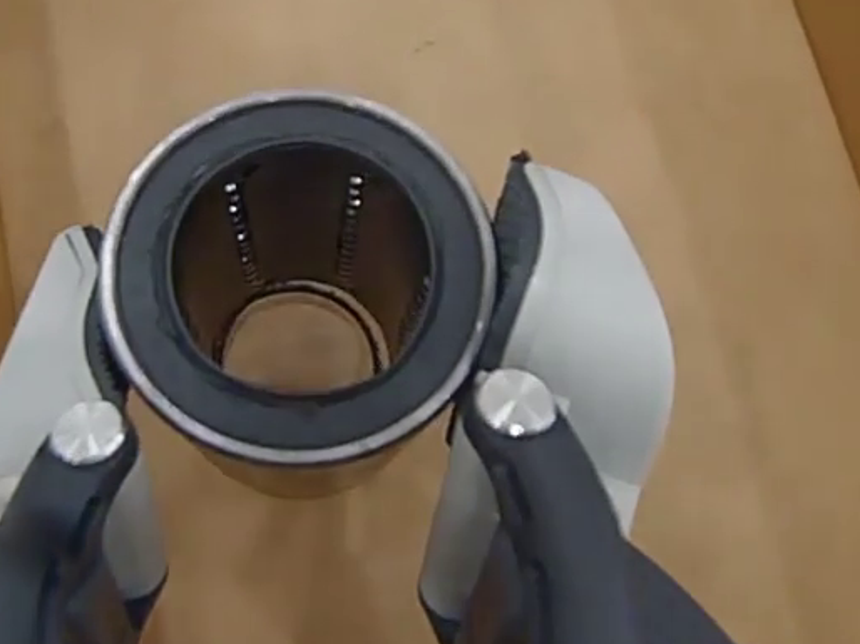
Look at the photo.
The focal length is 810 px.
Operator: open gripper how much for the cylindrical bearing? A rough figure will do.
Robot: around 0.05 metres
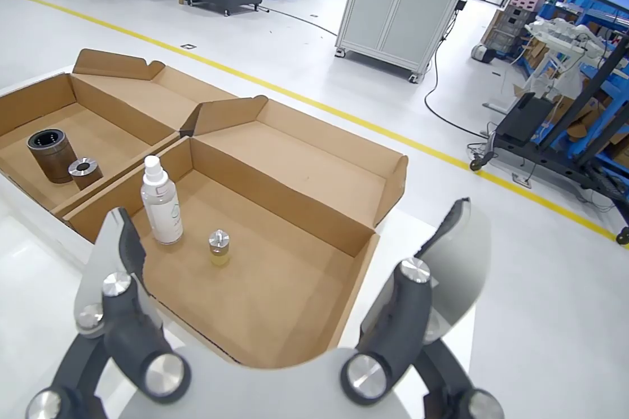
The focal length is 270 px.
Operator: open gripper how much for the white spray bottle? A rough figure will do.
Robot: around 0.04 metres
